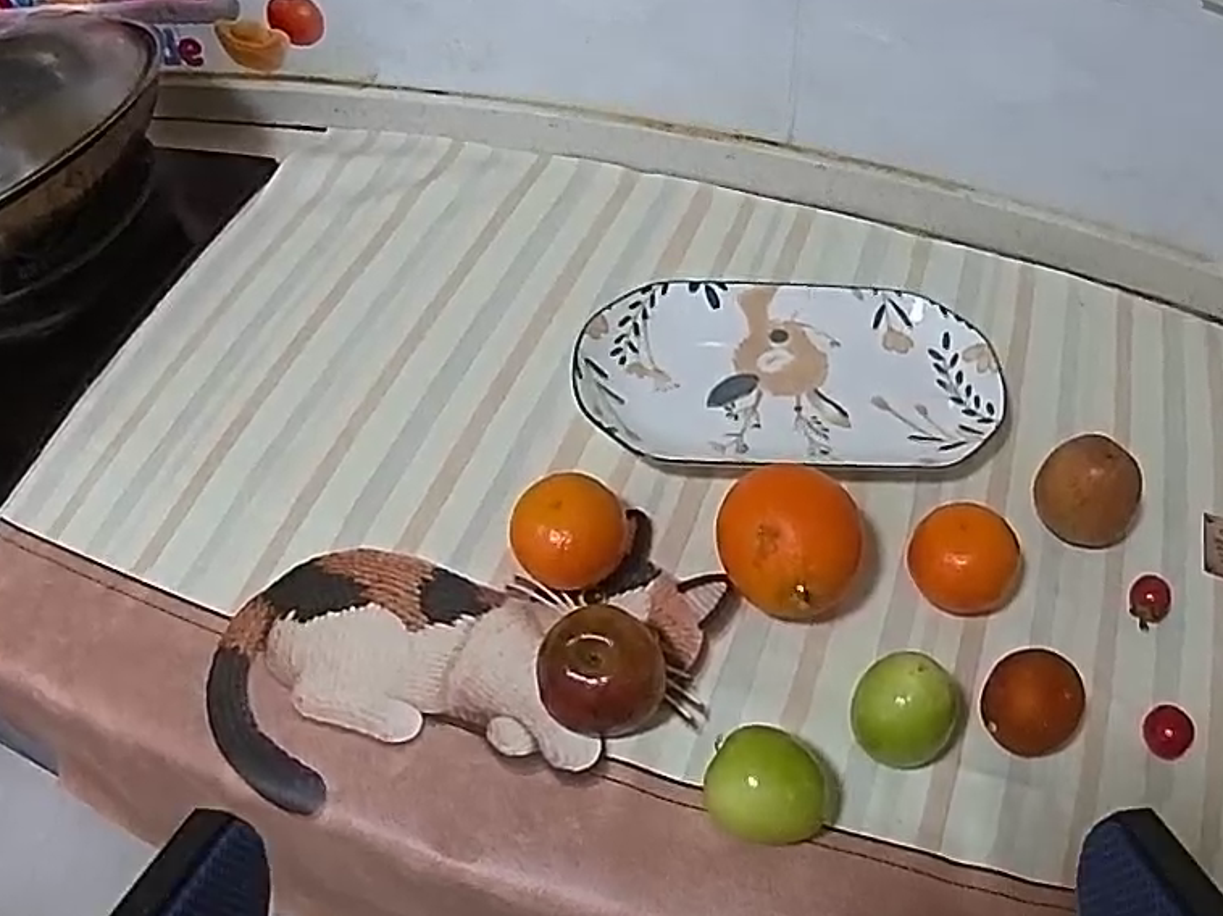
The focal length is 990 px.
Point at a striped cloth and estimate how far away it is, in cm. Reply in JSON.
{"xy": [360, 368], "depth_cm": 65.1}
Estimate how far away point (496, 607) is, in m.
0.55
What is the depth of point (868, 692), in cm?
47.1
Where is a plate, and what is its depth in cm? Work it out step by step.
Pixel: (692, 368)
Endpoints: (571, 369), (1002, 378)
Span in pixels = √((1002 − 571)² + (378 − 369)²) = 431 px
Actual span ≈ 28.0 cm
Distance from the camera = focal length × actual span / span in pixels = 990 × 28.0 / 431 = 64.3 cm
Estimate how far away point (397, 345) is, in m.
0.66
